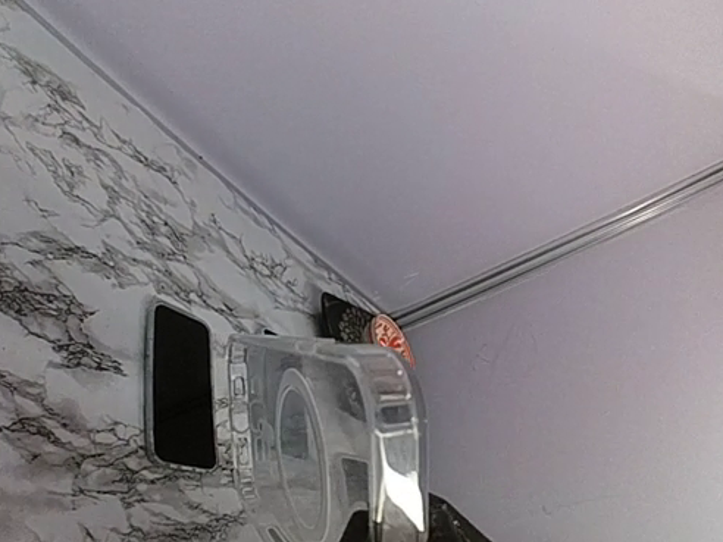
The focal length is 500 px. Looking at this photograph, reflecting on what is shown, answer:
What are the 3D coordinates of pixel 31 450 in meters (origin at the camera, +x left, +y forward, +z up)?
(0.223, 0.268, -0.118)

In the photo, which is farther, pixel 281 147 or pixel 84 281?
pixel 281 147

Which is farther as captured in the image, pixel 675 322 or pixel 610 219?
pixel 610 219

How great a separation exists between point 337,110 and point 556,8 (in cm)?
31.6

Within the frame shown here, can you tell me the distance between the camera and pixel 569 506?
691 millimetres

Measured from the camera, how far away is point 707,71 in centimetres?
61.6

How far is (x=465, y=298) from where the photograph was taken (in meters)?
0.98

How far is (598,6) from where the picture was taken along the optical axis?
533 mm

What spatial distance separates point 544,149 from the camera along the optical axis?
727 mm

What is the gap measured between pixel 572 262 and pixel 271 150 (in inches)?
23.75

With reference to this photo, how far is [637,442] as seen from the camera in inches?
26.83

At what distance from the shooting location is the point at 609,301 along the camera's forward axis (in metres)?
0.82

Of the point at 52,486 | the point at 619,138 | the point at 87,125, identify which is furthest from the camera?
the point at 619,138

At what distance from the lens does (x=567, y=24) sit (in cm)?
55.5

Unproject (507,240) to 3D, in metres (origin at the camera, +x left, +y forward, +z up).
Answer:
(-0.271, 0.893, 0.058)

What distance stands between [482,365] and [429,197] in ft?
1.11

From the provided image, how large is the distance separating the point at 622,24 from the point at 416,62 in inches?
11.63

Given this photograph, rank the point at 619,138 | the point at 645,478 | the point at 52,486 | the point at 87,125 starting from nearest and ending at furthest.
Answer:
the point at 52,486
the point at 87,125
the point at 645,478
the point at 619,138

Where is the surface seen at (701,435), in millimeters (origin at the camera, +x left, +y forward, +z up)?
(-534, 627, -262)

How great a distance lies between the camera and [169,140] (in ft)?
1.85

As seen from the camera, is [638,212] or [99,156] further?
[638,212]

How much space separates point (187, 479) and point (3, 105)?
0.36 metres

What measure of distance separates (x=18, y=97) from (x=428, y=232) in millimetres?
652
